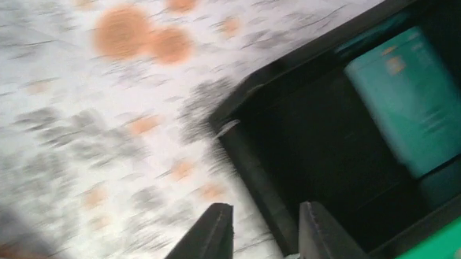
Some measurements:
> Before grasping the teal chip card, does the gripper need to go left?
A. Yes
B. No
B
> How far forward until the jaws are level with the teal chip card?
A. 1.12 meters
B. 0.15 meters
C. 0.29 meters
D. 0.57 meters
B
